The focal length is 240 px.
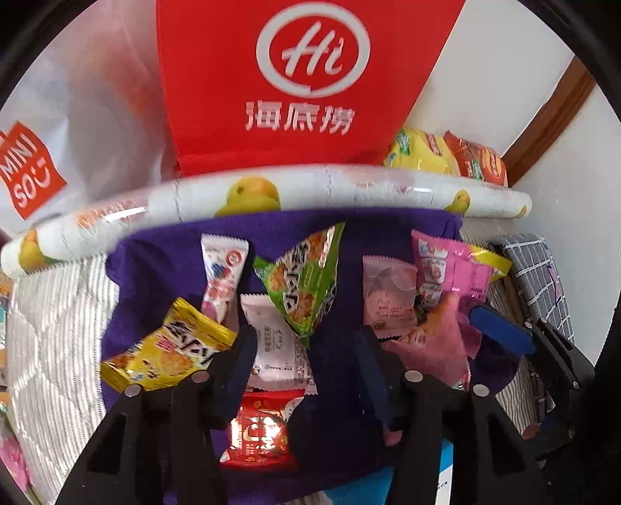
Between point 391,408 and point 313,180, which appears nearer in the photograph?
point 391,408

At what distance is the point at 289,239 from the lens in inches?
8.10

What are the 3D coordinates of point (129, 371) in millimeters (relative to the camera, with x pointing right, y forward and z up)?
(-97, 95, -55)

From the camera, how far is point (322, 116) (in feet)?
0.583

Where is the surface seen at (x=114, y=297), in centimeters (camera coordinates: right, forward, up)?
(-17.6, 16.5, -2.5)

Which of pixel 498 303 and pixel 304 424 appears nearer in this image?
pixel 304 424

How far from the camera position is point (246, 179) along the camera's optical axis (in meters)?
0.170

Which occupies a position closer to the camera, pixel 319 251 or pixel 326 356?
pixel 319 251

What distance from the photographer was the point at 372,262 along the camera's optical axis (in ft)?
0.670

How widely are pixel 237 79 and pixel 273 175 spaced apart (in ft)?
0.282

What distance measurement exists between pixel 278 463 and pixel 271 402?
50mm

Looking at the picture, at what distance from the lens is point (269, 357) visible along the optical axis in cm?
14.7

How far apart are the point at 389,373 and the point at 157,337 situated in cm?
12.4

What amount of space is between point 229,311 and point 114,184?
0.525 ft

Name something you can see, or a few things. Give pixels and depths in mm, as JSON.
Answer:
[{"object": "red packet", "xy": [259, 426], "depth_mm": 122}, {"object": "yellow packet", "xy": [167, 349], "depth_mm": 114}, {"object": "rolled fruit-print mat", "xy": [310, 186], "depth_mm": 186}, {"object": "purple cloth", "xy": [163, 272], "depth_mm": 170}, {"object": "red Hi bag", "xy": [306, 77], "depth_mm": 139}, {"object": "green triangular packet", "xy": [306, 275], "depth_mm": 145}]

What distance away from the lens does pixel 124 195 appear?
0.484 feet

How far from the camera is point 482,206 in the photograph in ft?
0.864

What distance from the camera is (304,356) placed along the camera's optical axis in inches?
6.22
